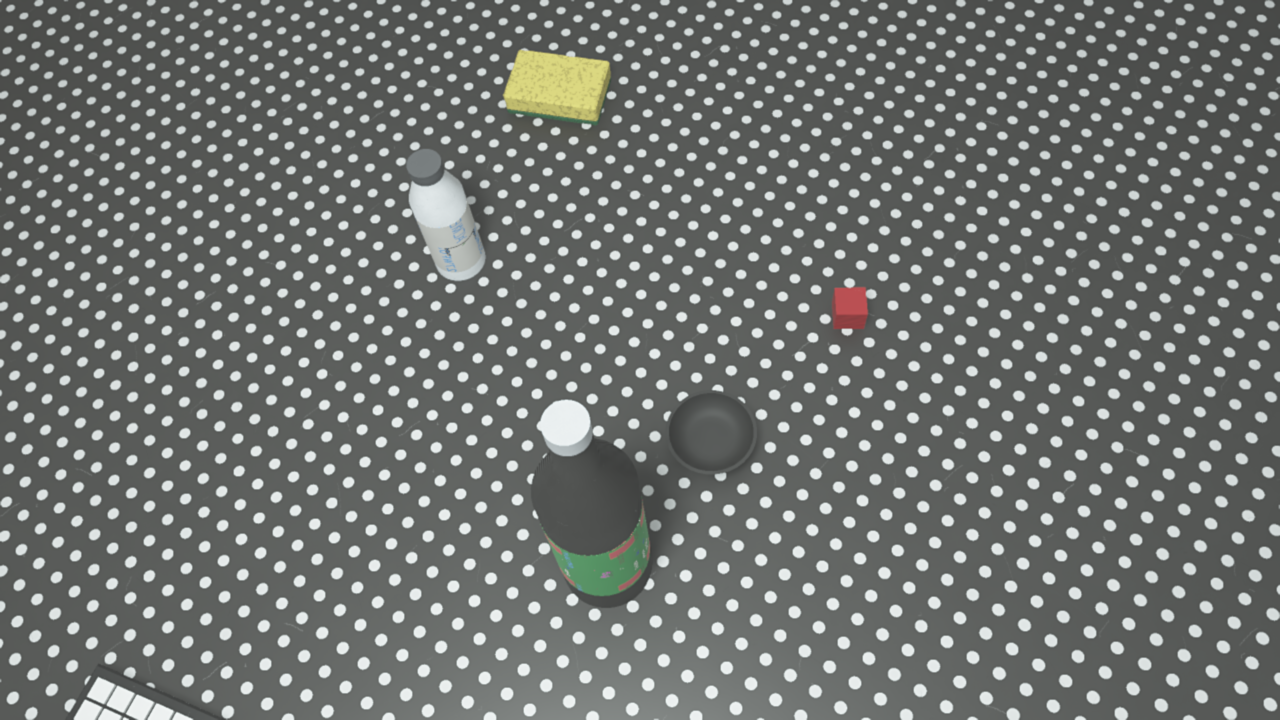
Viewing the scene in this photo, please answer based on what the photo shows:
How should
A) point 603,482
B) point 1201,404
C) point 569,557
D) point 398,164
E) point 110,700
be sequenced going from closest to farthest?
point 603,482 < point 569,557 < point 110,700 < point 1201,404 < point 398,164

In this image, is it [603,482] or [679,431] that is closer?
[603,482]

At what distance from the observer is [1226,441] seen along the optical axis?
962 mm

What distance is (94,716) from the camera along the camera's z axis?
898mm

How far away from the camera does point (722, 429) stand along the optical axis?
99.0 centimetres

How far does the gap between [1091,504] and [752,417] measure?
0.963ft

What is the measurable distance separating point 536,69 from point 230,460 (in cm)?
49.3

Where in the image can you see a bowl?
(711, 432)

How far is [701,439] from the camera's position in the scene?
987 mm

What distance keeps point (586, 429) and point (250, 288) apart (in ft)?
1.814

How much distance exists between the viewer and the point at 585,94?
44.76 inches

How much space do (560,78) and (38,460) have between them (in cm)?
61.6

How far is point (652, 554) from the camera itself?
0.947 metres

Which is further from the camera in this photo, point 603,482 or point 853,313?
point 853,313

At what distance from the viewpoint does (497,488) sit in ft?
3.223

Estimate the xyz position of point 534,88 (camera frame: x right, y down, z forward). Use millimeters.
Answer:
(-108, -278, 1144)

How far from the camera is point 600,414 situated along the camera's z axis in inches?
39.69

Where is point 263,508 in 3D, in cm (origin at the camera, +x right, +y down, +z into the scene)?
(-33.2, 13.1, 98.7)
